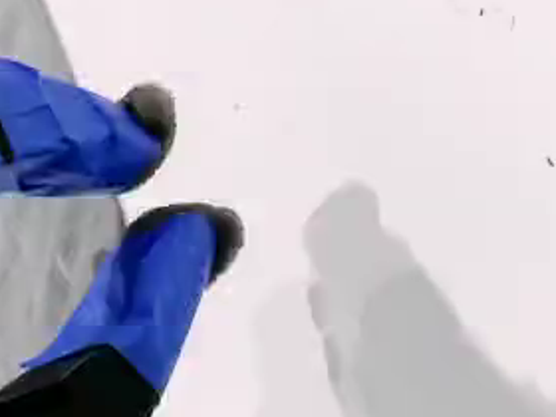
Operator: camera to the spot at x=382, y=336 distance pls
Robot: around 148 millimetres
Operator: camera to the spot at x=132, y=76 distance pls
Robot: around 240 millimetres
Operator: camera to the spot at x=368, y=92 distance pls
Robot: around 157 millimetres
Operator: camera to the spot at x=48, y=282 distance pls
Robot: around 265 millimetres
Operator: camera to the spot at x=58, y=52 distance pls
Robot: around 293 millimetres
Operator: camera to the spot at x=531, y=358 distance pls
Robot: around 124 millimetres
